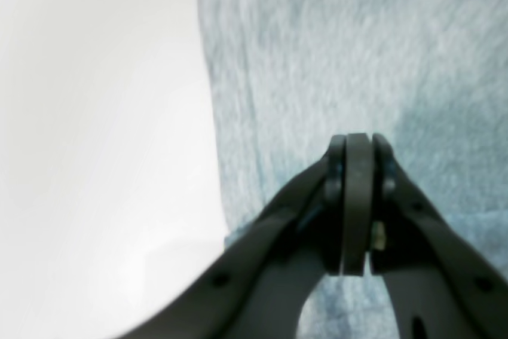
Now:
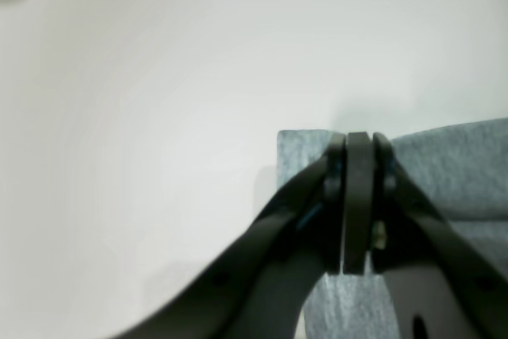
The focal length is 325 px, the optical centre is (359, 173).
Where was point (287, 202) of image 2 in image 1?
on the gripper
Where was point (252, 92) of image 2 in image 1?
out of view
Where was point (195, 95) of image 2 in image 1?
out of view
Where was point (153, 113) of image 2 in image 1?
out of view
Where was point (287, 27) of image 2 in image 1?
out of view
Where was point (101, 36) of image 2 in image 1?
out of view
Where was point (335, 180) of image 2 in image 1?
on the gripper
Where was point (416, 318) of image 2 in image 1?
on the gripper
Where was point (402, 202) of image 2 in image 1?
on the gripper
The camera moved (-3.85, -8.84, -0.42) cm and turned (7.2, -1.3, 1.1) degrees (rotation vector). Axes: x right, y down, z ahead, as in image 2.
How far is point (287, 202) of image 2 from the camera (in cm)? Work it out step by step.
Match in image 1: it moves with the camera, so can't triangulate
Estimated depth: about 8.6 cm
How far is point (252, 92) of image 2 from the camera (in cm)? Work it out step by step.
Match in image 1: out of view, so can't triangulate
Estimated depth: about 21.5 cm
